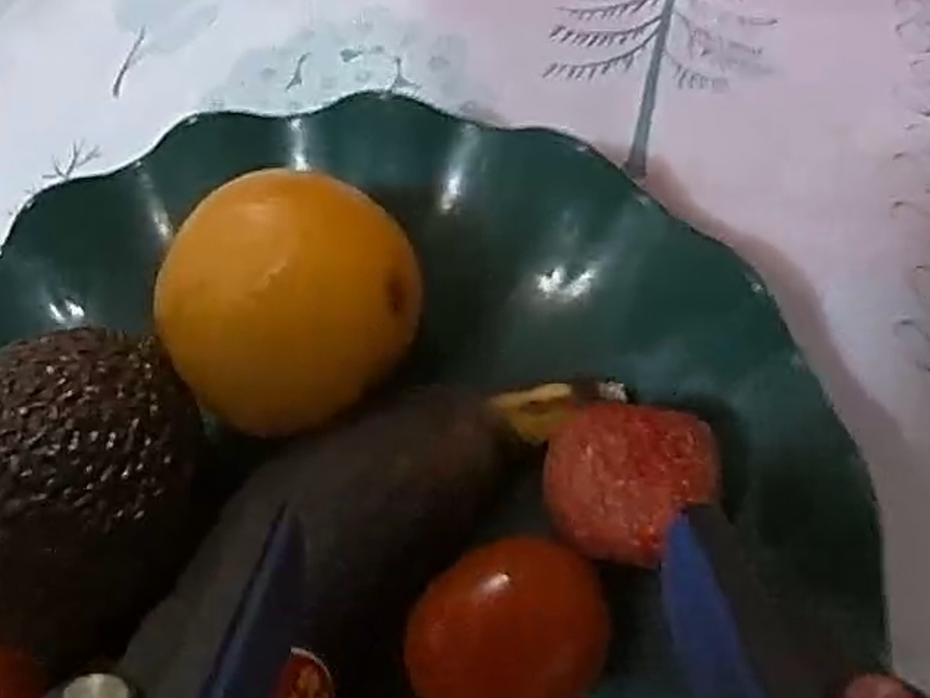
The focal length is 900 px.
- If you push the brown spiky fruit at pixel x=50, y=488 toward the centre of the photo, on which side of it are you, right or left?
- Left.
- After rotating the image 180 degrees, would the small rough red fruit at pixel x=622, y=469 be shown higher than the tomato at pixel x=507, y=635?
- No.
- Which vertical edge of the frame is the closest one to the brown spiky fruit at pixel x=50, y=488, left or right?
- Left.
